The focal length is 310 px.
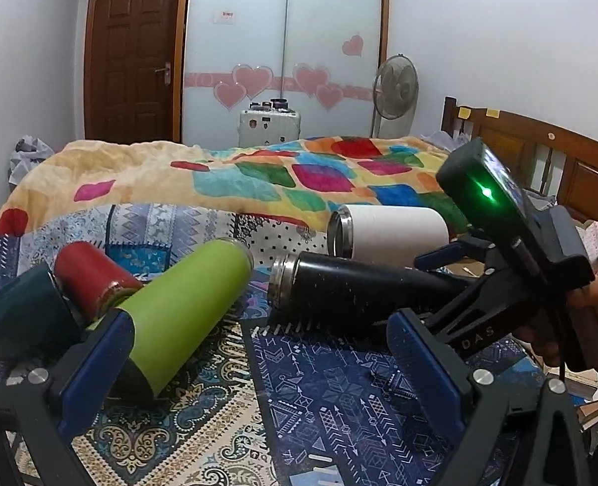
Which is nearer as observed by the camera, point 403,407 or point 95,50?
point 403,407

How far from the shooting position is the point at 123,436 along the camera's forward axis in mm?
145

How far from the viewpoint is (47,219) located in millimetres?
466

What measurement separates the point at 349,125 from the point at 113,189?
2024mm

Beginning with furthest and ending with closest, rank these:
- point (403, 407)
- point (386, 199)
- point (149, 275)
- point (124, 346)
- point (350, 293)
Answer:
point (386, 199)
point (149, 275)
point (350, 293)
point (403, 407)
point (124, 346)

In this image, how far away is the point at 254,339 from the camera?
25.5 cm

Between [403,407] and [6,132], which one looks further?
[6,132]

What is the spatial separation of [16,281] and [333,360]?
0.891 ft

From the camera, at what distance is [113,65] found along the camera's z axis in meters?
1.938

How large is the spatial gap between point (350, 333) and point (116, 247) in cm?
39.8

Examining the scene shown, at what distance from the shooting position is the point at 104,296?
19.8cm

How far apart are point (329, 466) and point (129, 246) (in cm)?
44.6

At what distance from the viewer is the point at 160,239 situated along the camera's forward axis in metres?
0.469

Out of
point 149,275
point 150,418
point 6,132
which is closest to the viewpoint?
point 150,418

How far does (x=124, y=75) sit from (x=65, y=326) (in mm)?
2700

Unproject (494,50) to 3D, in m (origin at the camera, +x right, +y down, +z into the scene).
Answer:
(1.049, -0.945, 1.095)

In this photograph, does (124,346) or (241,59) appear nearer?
(124,346)

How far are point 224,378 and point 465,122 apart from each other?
1.724 meters

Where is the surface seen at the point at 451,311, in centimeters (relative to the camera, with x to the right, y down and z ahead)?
(9.9, 4.5, 17.7)

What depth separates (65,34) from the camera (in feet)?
4.808

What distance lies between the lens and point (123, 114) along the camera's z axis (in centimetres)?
217.8

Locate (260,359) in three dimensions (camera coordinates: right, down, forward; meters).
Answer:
(-0.029, 0.095, 0.234)

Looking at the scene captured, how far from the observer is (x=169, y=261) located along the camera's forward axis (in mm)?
469
